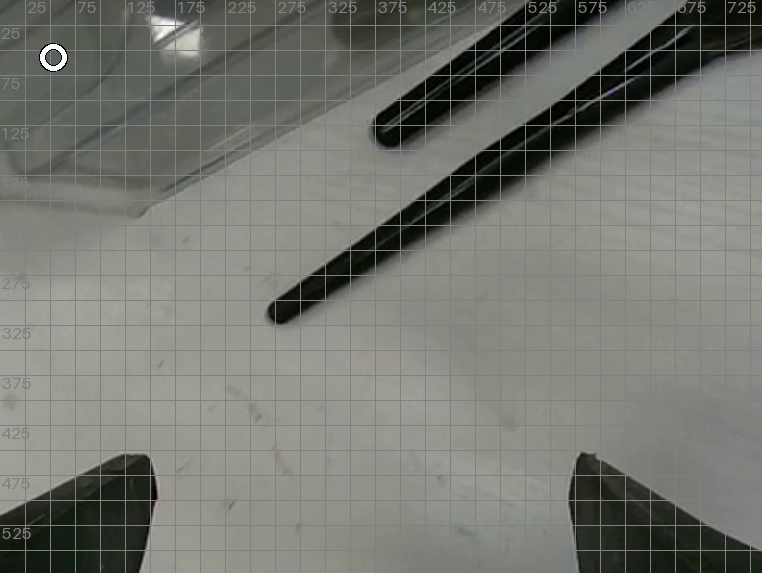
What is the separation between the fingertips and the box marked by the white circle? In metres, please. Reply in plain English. Around 0.208 m, I'd say.
